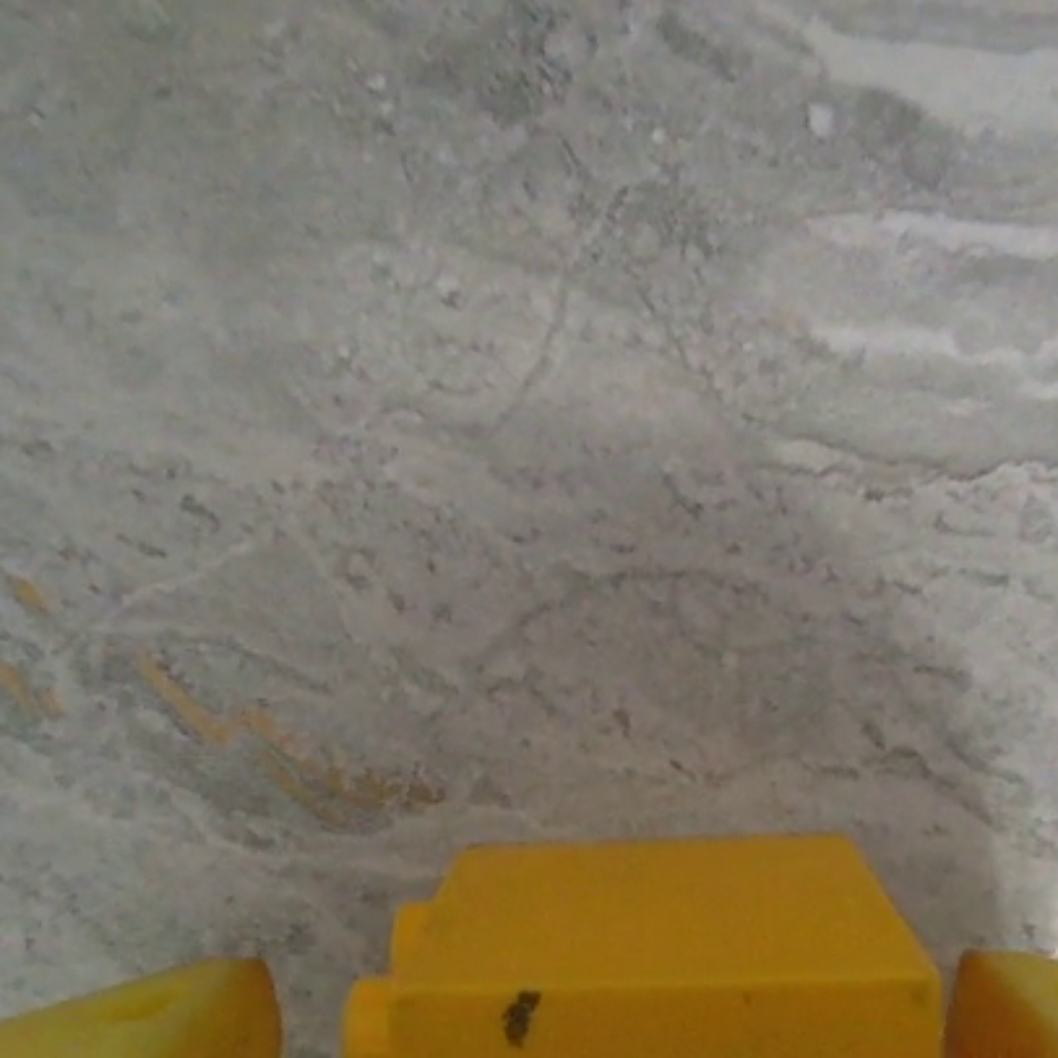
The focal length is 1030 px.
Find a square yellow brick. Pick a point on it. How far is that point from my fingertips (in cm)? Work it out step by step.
Where the fingertips would meet: at (608, 1011), depth ≈ 9.3 cm
Square yellow brick: at (660, 1043), depth ≈ 7.0 cm
Forward = object depth − fingertip depth = 7.0 − 9.3 = -2.3 cm
Right of the fingertips ≈ 0.3 cm
Down from the fingertips ≈ -0.6 cm
Straight-line distance = √(forward² + right² + down²) = √((-2.3)² + 0.3² + (-0.6)²) = 2.4 cm
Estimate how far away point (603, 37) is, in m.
0.093
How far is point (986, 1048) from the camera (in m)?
0.084
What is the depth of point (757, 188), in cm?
9.4
